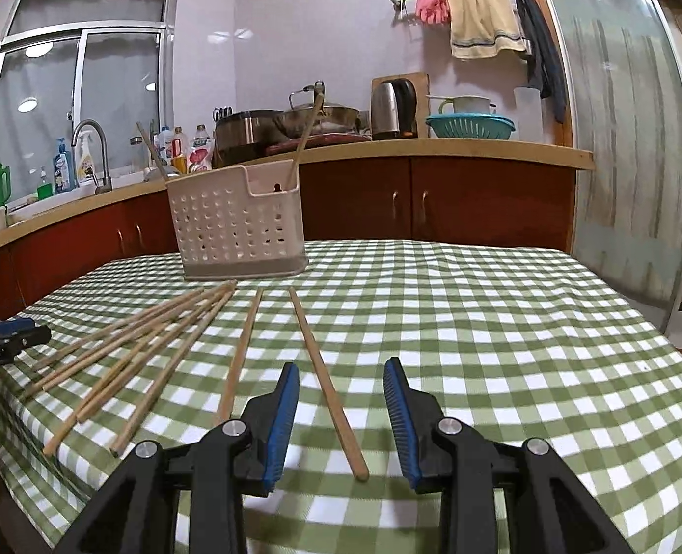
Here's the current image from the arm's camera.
Q: Is the spot at 263,456 farther from the camera than the spot at 214,374, or is it the other way around?
A: The spot at 214,374
Q: how far is the spot at 369,314 from the spot at 214,374 in real life
Roughly is fine.
A: 141 millimeters
Q: Which is the closer of the two, the spot at 384,406 or the spot at 369,314?
A: The spot at 384,406
Q: Which is closest to the camera between the spot at 236,361 and the spot at 359,486?
A: The spot at 359,486
Q: What's the distance to the spot at 412,347 from the camera position? Roughly is fine.
A: 210 millimeters
Q: Estimate the distance that separates the spot at 263,456 and the spot at 359,486. Roughly is fine.
A: 65 millimeters
